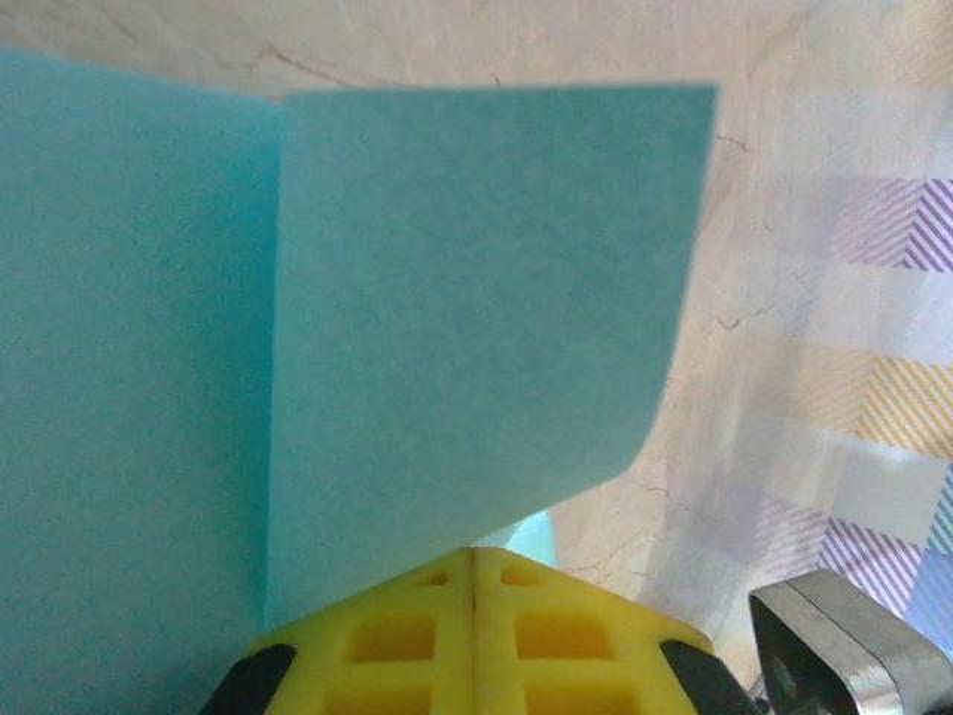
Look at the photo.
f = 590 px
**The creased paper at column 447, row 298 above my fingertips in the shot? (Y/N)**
Y

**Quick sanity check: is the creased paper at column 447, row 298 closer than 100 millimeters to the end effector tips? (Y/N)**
Y

